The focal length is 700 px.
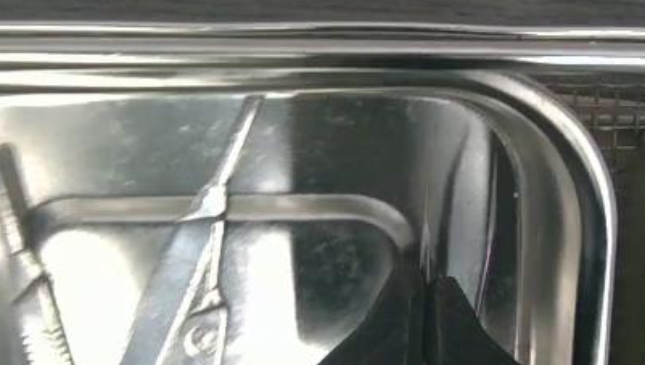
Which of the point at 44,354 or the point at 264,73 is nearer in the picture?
the point at 264,73

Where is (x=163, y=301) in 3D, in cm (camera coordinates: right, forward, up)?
(-3.6, 16.9, -2.8)

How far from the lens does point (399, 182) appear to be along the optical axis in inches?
6.29

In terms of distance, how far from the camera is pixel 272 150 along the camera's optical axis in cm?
16.2

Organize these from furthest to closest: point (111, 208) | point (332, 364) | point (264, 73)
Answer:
point (111, 208) > point (264, 73) > point (332, 364)

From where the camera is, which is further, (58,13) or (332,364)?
(58,13)

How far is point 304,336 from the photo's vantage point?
16.7cm

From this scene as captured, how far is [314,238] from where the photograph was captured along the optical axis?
0.16m

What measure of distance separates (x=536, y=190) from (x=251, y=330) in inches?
2.91

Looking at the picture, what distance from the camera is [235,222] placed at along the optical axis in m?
0.17

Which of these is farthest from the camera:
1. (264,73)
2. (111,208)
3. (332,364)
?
(111,208)

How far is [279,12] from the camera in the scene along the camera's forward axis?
0.17 m

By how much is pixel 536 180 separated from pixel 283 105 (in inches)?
2.33

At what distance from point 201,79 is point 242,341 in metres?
0.06

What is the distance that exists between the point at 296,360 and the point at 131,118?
0.221ft

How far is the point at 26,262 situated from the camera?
0.17 m

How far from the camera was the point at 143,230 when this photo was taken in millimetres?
167

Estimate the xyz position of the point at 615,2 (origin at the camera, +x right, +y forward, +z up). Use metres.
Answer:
(0.069, 0.157, 0.043)

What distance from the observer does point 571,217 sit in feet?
0.48

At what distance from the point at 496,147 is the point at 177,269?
0.257ft

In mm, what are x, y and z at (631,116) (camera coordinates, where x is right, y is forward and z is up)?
(73, 155, 16)
